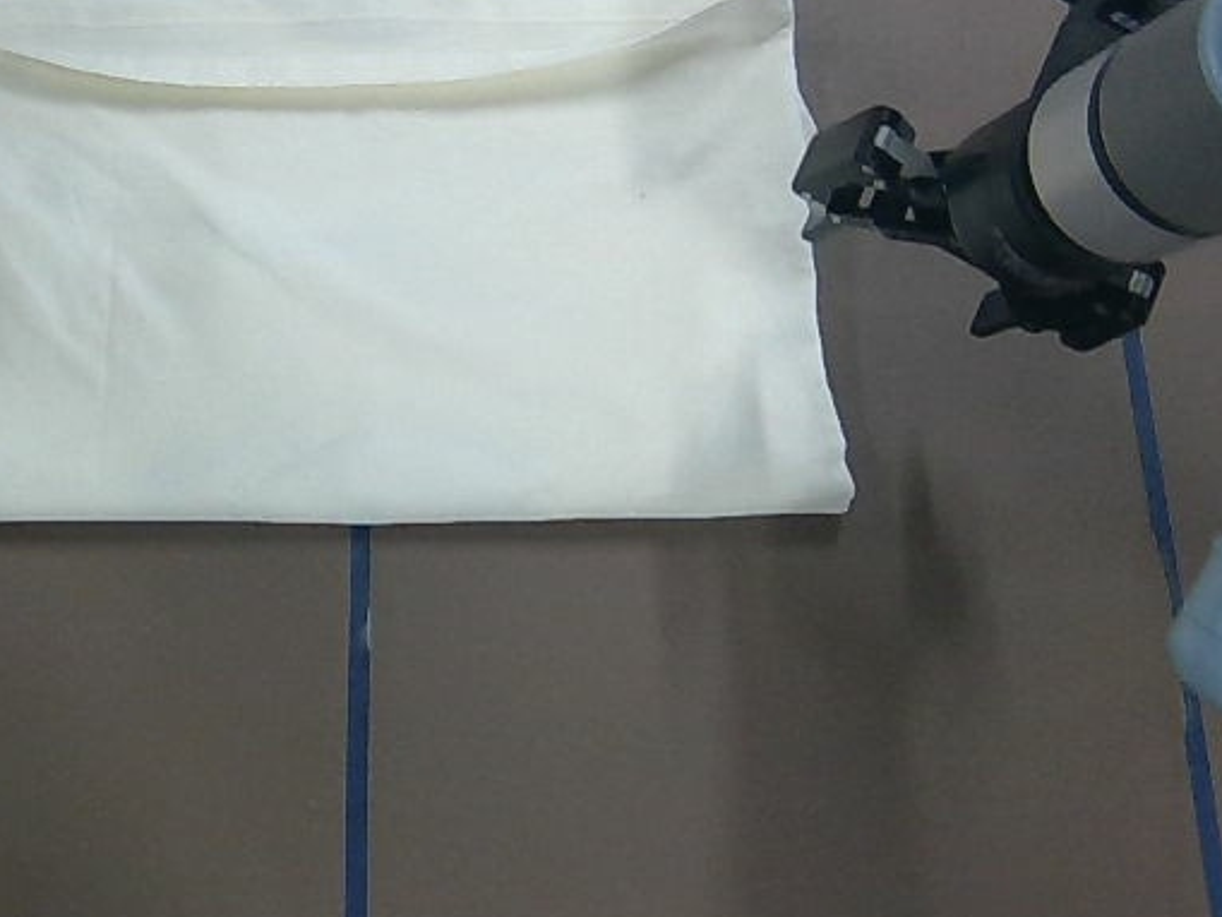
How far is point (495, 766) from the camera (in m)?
0.789
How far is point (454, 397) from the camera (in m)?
0.846
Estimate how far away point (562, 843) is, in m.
0.778
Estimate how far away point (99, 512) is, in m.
0.824
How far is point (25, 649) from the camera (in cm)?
80.8
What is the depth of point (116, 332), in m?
0.849
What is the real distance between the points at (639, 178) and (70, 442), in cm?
32.5
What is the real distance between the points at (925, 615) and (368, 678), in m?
0.273
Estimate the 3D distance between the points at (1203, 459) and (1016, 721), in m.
0.174
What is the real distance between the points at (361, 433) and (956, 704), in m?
0.314
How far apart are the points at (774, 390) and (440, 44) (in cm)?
26.3
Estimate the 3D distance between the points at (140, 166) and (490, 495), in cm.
25.9
